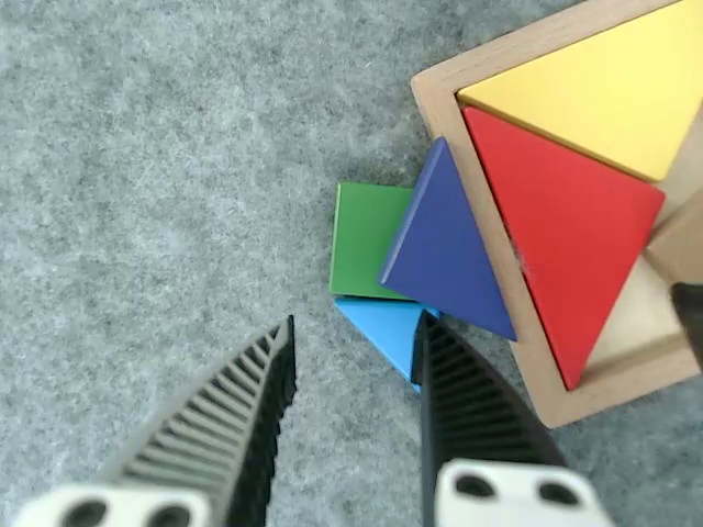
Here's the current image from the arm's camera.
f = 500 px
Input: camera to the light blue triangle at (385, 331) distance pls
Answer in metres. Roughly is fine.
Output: The light blue triangle at (385, 331) sits 0.16 m from the camera.
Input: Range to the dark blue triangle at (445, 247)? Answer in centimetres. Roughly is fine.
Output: Along the camera's viewing axis, the dark blue triangle at (445, 247) is 15 cm out.
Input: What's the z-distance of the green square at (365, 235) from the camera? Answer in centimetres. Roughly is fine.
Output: The green square at (365, 235) is at a depth of 15 cm.
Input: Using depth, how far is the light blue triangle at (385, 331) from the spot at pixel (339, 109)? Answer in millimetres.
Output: As the crow flies, the light blue triangle at (385, 331) to the spot at pixel (339, 109) is 75 mm.
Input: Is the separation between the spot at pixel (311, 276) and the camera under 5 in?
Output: no
